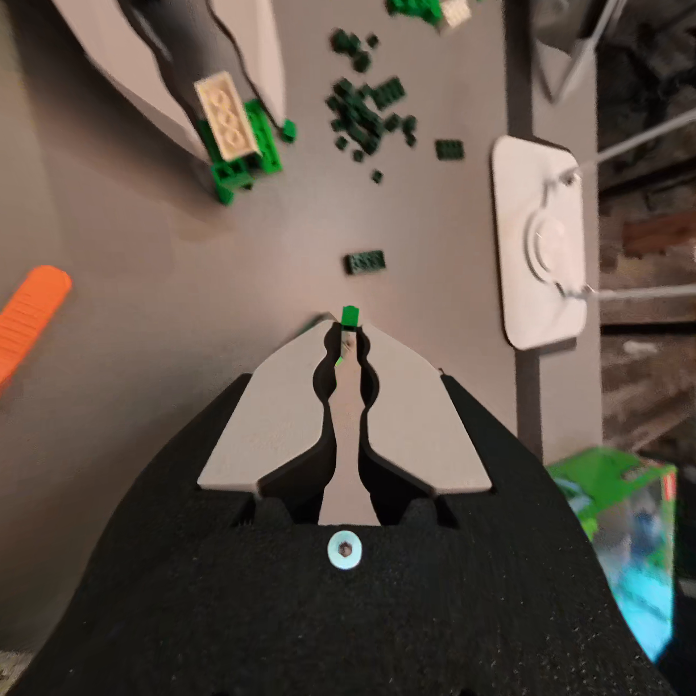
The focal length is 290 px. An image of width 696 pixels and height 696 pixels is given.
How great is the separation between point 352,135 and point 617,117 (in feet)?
8.335

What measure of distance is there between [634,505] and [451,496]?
1.273 feet

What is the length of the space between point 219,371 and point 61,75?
0.173 m

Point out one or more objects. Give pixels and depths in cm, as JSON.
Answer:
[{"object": "small bright green brick", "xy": [349, 315], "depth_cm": 13.9}]

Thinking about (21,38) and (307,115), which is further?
(307,115)

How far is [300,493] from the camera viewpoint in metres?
0.070

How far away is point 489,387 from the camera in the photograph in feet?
1.019

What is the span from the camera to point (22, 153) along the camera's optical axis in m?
0.145

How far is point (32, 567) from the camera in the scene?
0.150 metres

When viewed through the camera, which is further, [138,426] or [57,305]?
[138,426]

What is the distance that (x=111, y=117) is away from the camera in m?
0.160

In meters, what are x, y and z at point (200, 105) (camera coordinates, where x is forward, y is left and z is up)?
(0.179, 0.090, 0.149)

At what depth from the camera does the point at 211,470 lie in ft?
0.216

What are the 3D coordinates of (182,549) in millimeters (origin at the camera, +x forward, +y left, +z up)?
(52, 30, -36)

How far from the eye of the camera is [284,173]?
0.670 feet

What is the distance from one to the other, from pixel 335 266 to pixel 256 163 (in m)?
0.091

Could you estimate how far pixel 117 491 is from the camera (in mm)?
166

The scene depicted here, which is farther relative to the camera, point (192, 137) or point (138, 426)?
point (138, 426)
